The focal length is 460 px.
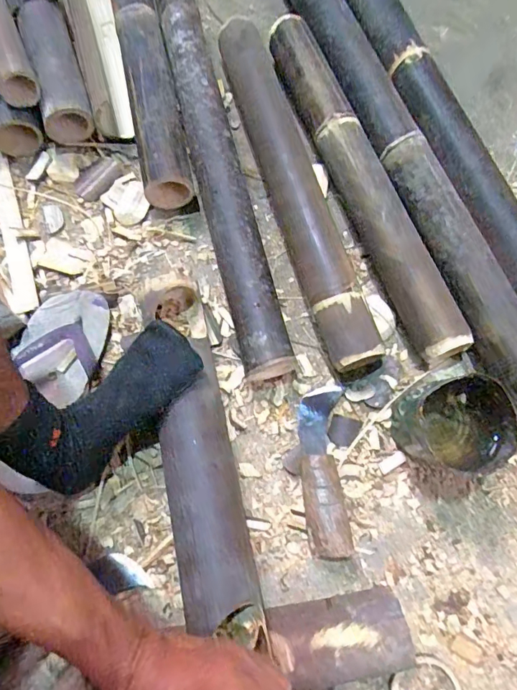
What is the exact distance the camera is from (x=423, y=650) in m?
0.508

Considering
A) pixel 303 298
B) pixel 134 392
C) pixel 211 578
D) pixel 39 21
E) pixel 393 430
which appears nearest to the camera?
pixel 211 578

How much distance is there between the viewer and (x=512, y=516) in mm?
547

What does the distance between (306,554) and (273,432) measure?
0.478 feet

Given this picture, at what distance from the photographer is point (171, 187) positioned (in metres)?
0.602

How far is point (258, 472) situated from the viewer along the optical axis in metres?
0.565

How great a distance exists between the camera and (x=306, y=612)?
1.636ft

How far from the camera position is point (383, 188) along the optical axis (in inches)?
23.66

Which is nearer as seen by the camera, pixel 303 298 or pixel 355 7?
pixel 303 298

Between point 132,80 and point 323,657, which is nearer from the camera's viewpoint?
point 323,657

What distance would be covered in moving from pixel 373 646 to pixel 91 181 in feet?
2.217

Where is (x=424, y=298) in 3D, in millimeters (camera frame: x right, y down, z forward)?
(211, -59, 587)

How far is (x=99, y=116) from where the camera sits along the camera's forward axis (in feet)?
2.082

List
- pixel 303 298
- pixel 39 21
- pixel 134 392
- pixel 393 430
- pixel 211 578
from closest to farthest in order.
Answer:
pixel 211 578 → pixel 134 392 → pixel 393 430 → pixel 303 298 → pixel 39 21

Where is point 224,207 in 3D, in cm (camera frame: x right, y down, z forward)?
(-4.6, -18.6, 62.3)

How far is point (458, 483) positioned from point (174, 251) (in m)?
0.476

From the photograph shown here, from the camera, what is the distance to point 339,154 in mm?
632

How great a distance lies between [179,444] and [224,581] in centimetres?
14.2

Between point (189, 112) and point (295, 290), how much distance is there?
288 mm

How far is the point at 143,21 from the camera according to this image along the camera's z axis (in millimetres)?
659

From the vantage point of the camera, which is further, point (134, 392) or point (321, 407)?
point (321, 407)

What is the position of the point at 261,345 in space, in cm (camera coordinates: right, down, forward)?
(0.4, 0.0, 54.3)

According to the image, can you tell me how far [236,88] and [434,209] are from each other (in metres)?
0.373
